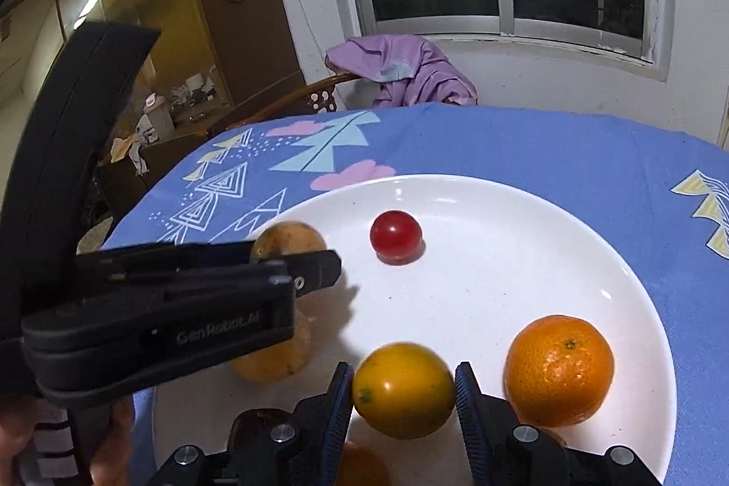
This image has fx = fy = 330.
### Is the breadth of the red tomato smaller than 2cm? Return JSON.
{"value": false}

### How much distance separates the camera from the white oval plate (cm)? Return JSON.
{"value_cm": 19.0}

